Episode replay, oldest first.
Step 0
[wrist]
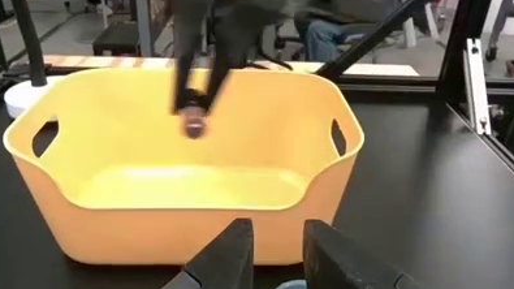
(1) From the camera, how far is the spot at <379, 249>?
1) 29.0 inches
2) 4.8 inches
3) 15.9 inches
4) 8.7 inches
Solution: 3) 15.9 inches
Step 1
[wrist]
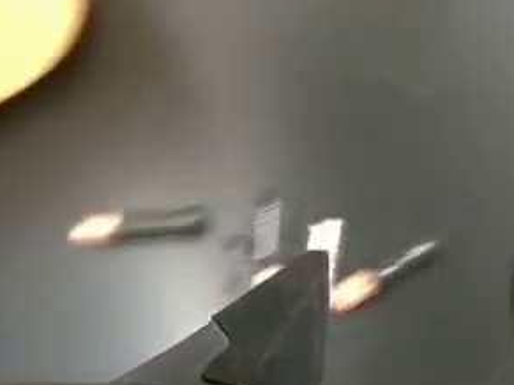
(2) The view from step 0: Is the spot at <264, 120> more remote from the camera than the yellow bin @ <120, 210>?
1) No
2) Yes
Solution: 2) Yes
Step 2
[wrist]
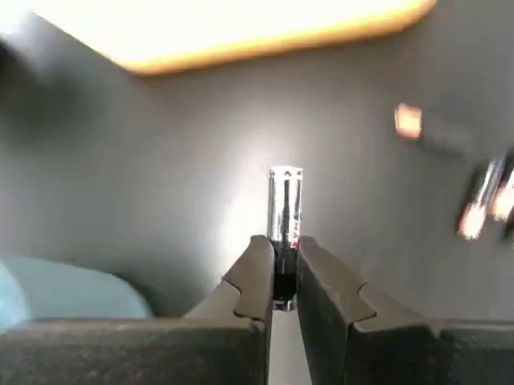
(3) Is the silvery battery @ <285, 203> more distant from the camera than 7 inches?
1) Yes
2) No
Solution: 2) No
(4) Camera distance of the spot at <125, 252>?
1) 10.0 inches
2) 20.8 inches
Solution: 1) 10.0 inches
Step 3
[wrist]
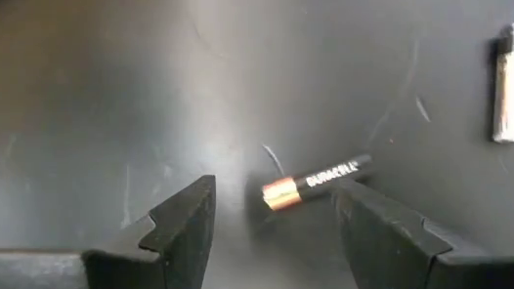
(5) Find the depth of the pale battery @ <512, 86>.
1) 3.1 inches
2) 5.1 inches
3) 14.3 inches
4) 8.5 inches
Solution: 2) 5.1 inches
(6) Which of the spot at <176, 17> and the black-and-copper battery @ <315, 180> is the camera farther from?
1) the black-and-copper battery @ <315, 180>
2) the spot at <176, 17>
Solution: 2) the spot at <176, 17>
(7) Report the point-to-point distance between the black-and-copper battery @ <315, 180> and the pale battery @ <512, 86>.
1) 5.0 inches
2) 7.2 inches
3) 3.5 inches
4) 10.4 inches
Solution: 3) 3.5 inches
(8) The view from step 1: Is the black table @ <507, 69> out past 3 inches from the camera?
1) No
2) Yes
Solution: 2) Yes
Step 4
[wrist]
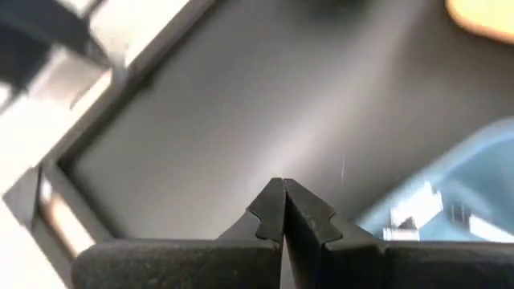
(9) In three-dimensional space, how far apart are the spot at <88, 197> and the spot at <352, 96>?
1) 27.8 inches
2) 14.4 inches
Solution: 2) 14.4 inches
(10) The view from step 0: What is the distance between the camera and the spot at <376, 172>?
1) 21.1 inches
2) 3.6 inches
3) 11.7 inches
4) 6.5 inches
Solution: 1) 21.1 inches
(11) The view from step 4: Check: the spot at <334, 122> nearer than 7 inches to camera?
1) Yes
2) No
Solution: 2) No
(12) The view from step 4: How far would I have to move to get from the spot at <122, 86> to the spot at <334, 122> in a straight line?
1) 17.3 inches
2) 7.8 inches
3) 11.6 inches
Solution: 3) 11.6 inches
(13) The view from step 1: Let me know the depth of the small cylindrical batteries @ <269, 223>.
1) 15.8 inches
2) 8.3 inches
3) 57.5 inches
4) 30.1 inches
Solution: 2) 8.3 inches
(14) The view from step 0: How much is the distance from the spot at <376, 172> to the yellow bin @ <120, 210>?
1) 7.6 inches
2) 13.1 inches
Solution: 2) 13.1 inches
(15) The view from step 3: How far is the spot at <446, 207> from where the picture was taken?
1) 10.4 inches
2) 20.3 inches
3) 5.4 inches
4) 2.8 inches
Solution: 3) 5.4 inches
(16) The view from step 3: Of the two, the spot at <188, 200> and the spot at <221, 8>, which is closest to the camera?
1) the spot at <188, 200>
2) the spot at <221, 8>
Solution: 1) the spot at <188, 200>
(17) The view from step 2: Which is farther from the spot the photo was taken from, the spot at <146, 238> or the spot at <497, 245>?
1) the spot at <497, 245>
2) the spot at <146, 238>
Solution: 2) the spot at <146, 238>
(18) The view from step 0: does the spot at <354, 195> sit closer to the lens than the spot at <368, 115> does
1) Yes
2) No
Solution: 1) Yes
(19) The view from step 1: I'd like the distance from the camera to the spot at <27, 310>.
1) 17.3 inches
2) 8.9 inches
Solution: 2) 8.9 inches
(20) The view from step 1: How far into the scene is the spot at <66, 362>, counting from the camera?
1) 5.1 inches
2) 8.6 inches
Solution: 2) 8.6 inches
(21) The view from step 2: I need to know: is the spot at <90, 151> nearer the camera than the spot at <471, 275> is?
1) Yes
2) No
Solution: 2) No
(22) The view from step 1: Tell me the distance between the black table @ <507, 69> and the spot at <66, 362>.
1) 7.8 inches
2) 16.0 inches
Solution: 1) 7.8 inches
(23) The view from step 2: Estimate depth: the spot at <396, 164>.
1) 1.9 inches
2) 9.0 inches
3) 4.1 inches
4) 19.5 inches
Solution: 2) 9.0 inches
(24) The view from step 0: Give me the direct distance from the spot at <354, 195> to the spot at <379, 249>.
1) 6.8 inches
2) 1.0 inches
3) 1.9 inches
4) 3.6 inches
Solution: 4) 3.6 inches
